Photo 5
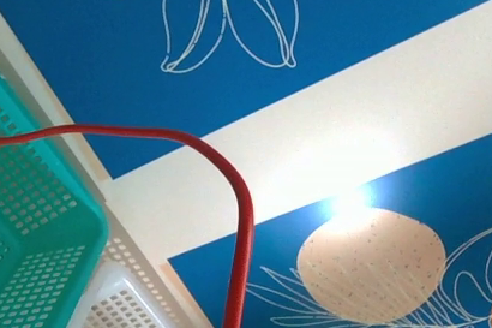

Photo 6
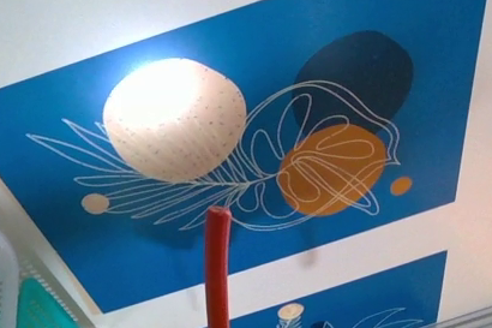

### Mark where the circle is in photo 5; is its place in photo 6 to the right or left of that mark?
left

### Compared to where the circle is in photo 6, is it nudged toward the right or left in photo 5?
right

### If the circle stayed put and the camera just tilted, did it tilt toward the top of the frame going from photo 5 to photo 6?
no

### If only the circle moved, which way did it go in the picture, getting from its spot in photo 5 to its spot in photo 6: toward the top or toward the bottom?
toward the top

